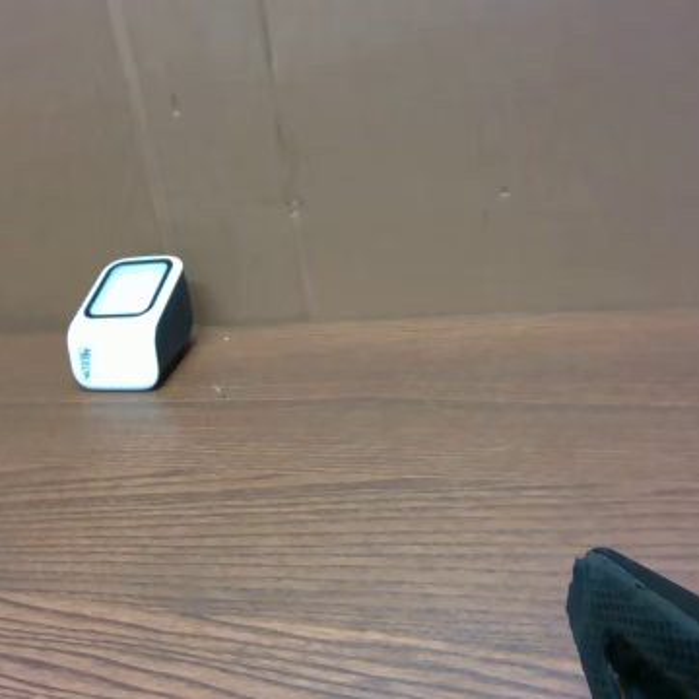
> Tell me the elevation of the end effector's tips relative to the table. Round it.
~7 inches
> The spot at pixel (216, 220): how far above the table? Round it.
~4 inches
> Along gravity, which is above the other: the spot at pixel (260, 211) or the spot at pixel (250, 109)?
the spot at pixel (250, 109)
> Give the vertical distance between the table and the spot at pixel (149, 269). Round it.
~3 inches
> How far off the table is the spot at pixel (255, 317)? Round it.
~0 inches
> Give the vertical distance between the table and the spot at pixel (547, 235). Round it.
~3 inches
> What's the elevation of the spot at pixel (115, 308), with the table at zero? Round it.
~3 inches
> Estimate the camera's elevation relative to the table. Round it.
~10 inches
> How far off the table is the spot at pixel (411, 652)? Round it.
~0 inches
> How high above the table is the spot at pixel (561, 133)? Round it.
~6 inches
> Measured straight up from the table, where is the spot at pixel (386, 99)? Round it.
~8 inches
